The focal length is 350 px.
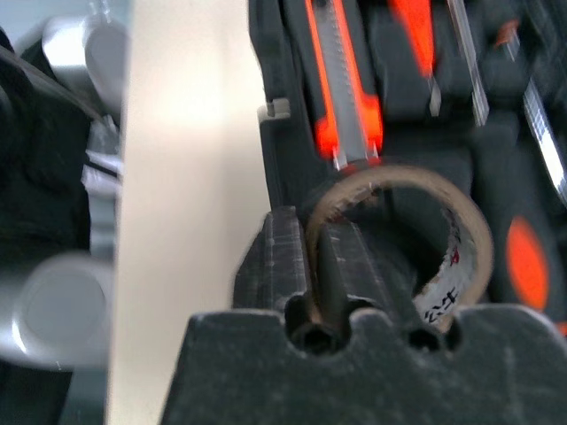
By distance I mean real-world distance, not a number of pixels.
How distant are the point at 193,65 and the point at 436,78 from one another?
113 millimetres

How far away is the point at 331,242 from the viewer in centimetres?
7.9

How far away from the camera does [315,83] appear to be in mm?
144

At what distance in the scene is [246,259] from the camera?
0.079 metres

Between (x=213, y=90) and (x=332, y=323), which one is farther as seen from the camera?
(x=213, y=90)

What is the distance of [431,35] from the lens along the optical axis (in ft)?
0.497

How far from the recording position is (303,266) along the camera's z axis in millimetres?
70

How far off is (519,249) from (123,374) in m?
0.158

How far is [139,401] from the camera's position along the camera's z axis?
0.139 m

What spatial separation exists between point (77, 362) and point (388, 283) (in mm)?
292

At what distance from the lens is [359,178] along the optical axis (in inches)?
4.44

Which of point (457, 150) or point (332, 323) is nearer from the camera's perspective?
point (332, 323)

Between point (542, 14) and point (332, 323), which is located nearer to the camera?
point (332, 323)

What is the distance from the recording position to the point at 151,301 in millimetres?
148

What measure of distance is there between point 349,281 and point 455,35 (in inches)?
5.43

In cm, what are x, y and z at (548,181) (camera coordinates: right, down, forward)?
(10.6, -1.2, 13.7)

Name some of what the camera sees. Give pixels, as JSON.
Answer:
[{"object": "small tape roll", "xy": [444, 239]}]

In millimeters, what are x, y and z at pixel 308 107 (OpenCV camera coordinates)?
(12, -42, 144)
